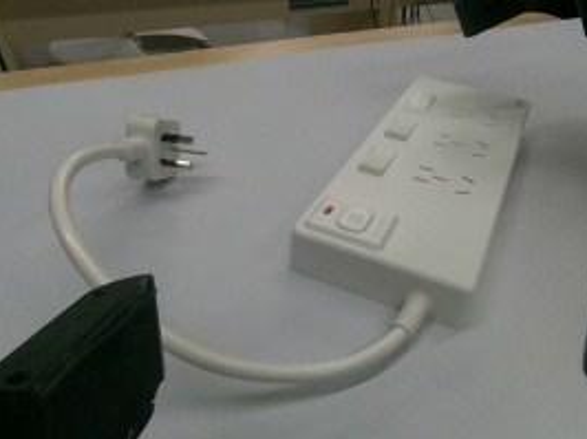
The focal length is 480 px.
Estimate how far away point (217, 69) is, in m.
0.413
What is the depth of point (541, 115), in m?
0.384
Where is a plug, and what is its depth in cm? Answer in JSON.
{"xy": [155, 166], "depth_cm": 26.5}
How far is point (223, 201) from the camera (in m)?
0.275
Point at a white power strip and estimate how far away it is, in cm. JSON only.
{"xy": [391, 234], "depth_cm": 22.3}
